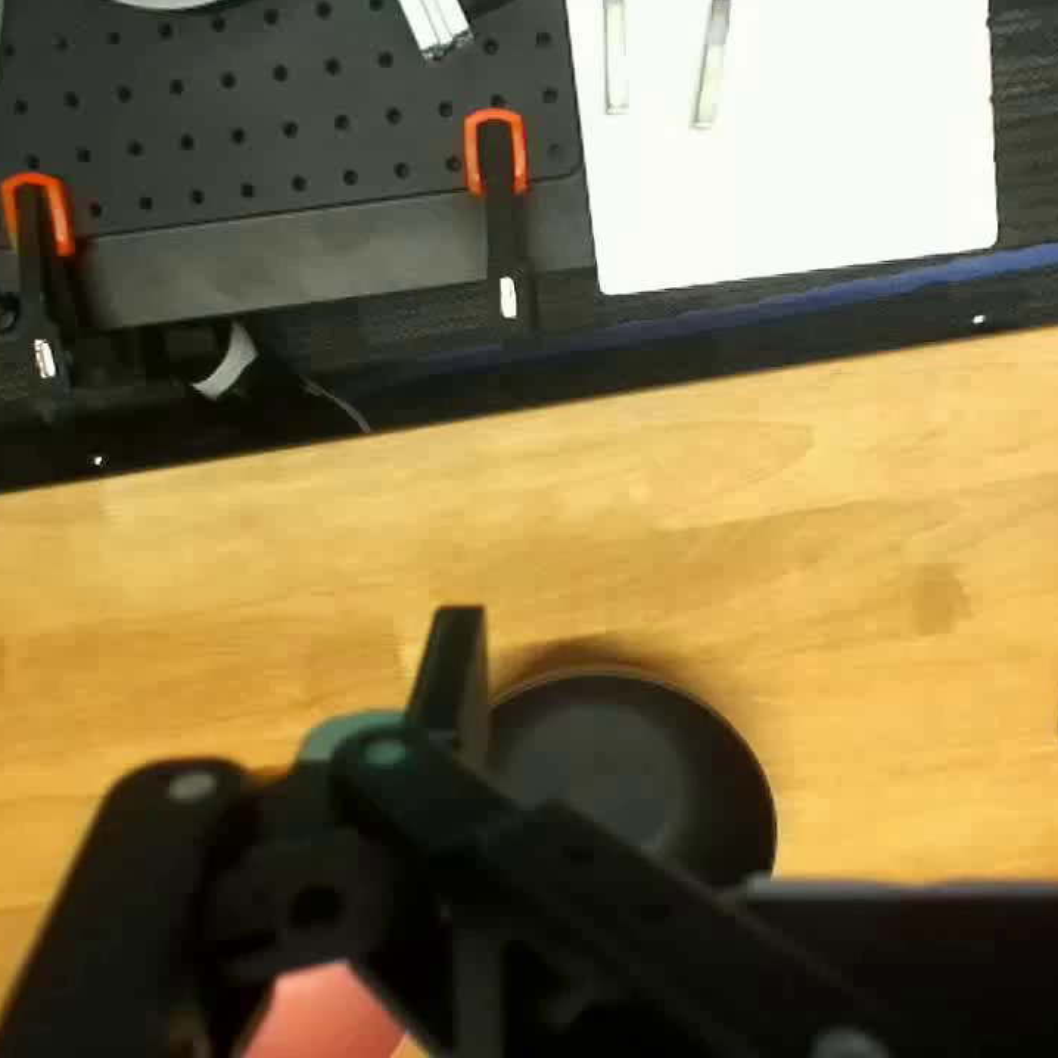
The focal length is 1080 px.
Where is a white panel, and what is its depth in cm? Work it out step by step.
Pixel: (792, 158)
Endpoints: (584, 146), (993, 132)
Span in pixels = sqrt((993 - 584)**2 + (146 - 132)**2) = 409 px
Actual span ~ 20.0 cm
Distance = focal length * actual span / span in pixels = 1080 * 20.0 / 409 = 52.8 cm
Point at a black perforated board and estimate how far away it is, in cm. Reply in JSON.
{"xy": [276, 131], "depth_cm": 52.6}
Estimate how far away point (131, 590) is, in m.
0.56
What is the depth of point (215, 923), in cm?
9.3
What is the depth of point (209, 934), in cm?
9.2
